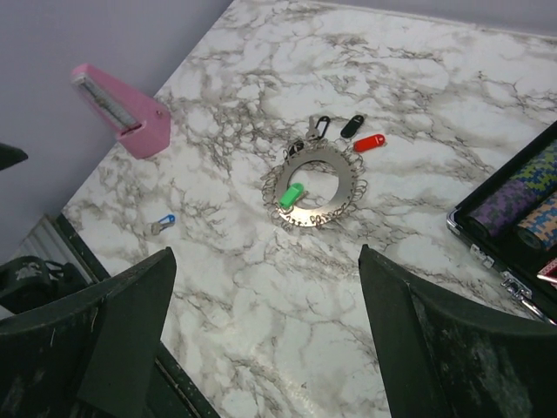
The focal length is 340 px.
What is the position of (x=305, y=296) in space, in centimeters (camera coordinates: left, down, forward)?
(-3.5, 12.0, 47.8)

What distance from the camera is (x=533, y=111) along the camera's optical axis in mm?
457

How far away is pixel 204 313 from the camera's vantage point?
0.53 metres

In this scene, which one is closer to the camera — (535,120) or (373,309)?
(373,309)

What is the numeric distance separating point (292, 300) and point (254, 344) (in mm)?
82

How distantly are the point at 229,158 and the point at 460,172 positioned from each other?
39.1 cm

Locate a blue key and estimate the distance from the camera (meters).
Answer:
(163, 225), 0.644 meters

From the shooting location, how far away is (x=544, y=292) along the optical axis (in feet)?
1.11

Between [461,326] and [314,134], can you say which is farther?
[314,134]

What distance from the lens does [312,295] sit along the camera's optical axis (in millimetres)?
475

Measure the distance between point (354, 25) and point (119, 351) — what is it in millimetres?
716

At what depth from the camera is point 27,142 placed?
0.72 metres

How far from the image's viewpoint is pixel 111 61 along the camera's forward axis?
2.505 feet

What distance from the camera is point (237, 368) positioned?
18.72 inches

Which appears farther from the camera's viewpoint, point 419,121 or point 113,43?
point 113,43

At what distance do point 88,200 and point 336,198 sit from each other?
580 millimetres

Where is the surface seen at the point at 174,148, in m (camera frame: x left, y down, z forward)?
(0.225, -0.132, 0.722)

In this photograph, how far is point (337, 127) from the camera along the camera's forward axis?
576mm

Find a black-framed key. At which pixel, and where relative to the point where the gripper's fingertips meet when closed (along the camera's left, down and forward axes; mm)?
[321, 128], offset (-76, -161, 438)
